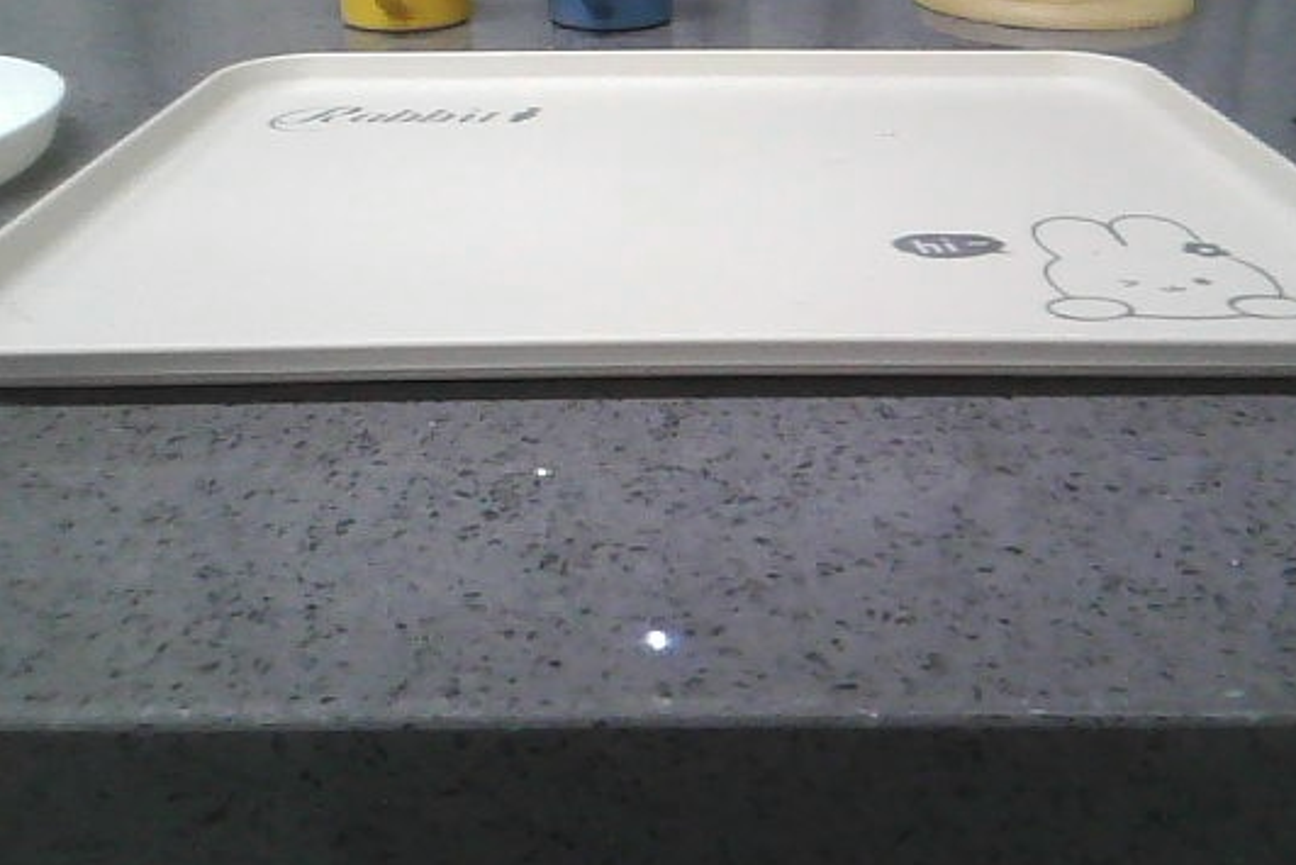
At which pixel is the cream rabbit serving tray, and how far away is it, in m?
(1248, 249), 0.347 m
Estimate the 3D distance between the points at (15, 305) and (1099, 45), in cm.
51.0
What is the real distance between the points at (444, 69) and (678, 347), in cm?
27.9
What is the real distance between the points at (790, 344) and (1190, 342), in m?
0.090
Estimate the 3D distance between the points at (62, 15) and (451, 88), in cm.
42.9
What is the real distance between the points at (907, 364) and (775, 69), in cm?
26.3
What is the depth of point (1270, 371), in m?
0.272
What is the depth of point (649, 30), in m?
0.622
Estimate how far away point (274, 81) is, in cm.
49.8
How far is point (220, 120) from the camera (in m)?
0.458
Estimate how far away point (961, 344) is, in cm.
26.7
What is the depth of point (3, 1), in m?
0.779
